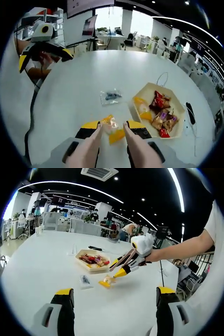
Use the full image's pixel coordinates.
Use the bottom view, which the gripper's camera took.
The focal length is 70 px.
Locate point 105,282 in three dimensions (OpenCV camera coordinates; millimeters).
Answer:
(-34, 120, 302)

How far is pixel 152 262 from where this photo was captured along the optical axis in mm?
826

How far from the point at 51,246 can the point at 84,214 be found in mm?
6112

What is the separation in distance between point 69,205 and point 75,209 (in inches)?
32.12

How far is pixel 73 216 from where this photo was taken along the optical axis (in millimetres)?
4886

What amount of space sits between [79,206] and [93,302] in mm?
7082

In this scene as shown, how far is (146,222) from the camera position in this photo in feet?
17.168

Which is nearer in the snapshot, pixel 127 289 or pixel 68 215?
pixel 127 289

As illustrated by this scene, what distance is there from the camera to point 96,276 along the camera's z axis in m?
0.332

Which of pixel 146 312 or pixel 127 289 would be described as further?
pixel 127 289

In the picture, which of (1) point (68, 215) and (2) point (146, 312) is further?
(1) point (68, 215)

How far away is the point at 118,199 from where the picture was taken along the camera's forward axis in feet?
11.109

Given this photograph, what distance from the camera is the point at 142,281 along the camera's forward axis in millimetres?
415

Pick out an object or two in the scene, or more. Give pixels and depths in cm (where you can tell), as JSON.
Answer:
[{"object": "snack", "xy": [106, 281], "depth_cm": 30.5}, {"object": "bench", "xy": [42, 259]}]

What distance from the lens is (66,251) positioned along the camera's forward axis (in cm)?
42.4

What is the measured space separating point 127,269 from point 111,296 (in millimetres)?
125

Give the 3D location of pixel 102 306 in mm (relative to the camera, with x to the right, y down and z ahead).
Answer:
(-37, 175, 199)

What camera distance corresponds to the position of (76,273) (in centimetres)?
30.0
